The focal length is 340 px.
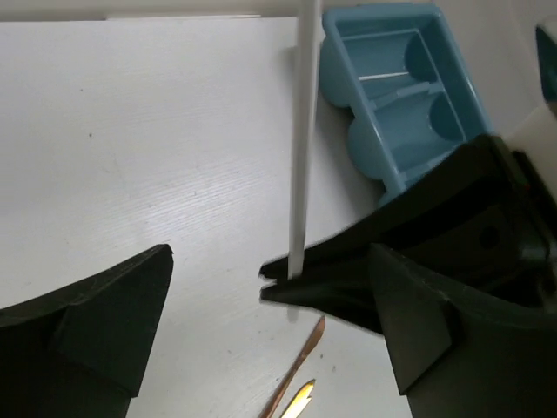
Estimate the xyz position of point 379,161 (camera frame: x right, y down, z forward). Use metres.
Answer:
(0.134, -0.071, 0.463)

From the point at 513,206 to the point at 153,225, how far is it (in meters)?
0.346

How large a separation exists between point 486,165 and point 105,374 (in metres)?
0.145

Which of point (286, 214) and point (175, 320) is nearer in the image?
point (175, 320)

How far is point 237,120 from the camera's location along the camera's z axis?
461mm

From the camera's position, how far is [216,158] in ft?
1.428

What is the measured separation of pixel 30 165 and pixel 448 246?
1.251ft

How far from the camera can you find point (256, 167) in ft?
1.511

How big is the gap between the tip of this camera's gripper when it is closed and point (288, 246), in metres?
0.315

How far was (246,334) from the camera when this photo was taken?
41.0cm

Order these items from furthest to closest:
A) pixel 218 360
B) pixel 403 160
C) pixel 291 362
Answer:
pixel 403 160
pixel 291 362
pixel 218 360

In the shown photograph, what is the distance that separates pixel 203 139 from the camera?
432 millimetres

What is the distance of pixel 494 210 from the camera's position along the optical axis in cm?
12.2

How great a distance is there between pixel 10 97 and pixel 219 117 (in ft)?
0.726

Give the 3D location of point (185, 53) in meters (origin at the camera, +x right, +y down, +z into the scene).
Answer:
(-0.125, -0.210, 0.443)

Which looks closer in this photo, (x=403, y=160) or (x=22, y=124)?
(x=22, y=124)

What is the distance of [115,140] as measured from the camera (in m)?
0.380

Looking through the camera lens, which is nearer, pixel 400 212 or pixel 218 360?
pixel 400 212

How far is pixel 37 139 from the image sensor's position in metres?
0.344

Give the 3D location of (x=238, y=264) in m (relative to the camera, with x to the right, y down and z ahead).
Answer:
(-0.052, 0.062, 0.423)

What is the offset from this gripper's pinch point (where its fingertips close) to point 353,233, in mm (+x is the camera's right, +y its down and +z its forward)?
(41, -7, 15)

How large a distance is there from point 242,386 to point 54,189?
0.297m

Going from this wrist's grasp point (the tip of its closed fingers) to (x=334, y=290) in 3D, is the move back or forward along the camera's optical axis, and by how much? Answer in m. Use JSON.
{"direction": "forward", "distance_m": 0.019}

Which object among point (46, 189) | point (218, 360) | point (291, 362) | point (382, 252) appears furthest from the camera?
point (291, 362)

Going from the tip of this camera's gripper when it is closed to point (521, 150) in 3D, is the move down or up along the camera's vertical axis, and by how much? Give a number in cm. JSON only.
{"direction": "up", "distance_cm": 4.3}

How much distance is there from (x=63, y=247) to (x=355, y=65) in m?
0.500

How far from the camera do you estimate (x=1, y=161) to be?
326mm
